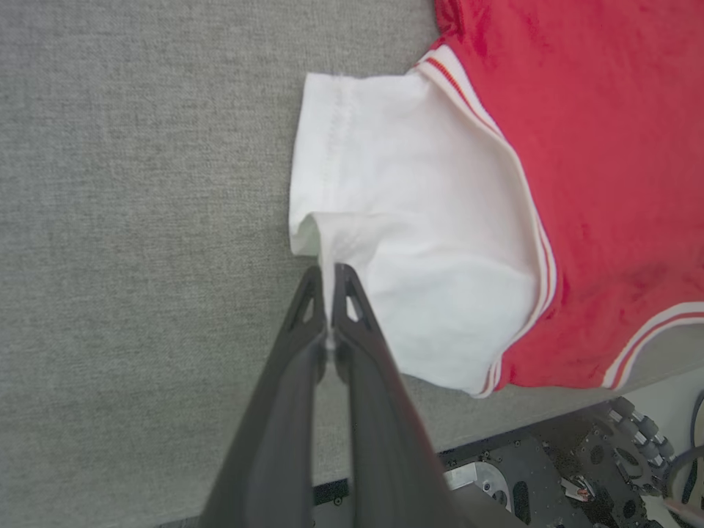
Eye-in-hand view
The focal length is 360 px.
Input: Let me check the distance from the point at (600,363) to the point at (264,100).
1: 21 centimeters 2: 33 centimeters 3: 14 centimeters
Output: 1
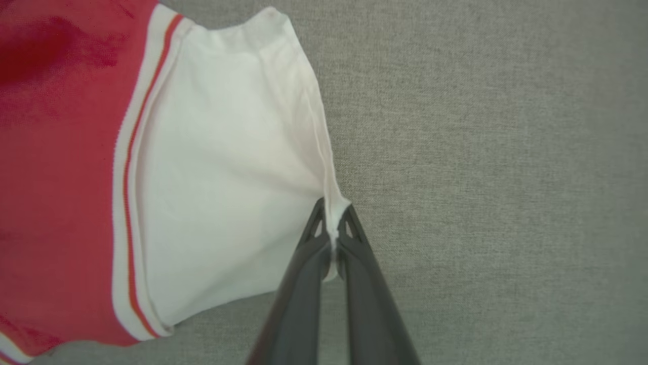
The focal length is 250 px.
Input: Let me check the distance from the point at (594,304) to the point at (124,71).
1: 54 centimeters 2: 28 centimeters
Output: 2
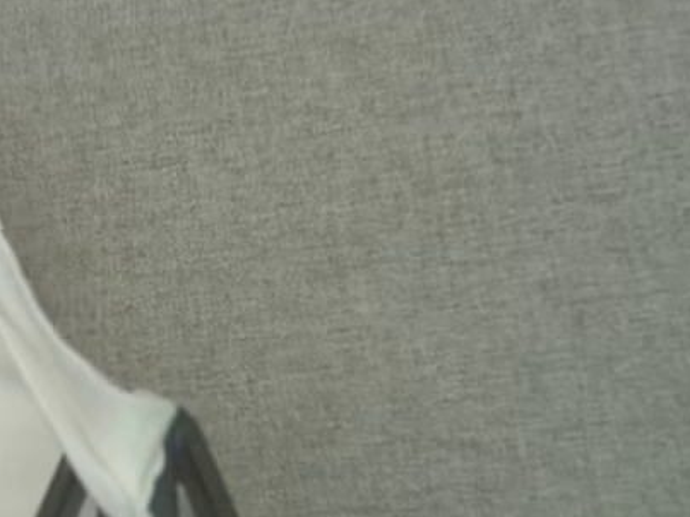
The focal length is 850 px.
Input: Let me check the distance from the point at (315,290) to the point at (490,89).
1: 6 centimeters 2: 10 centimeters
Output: 1
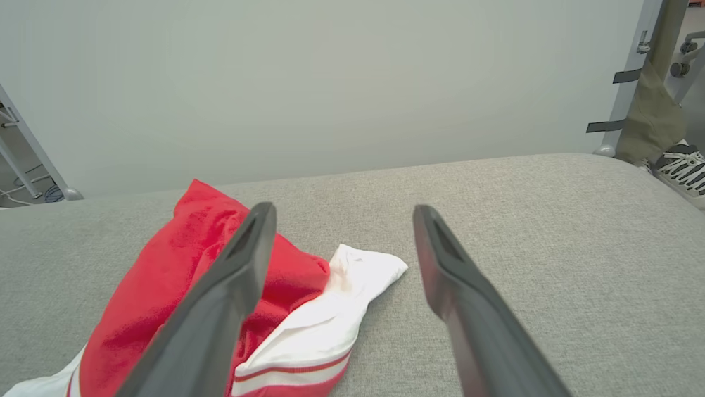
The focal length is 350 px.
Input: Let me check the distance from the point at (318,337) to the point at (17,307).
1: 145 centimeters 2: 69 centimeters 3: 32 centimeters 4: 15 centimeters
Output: 3
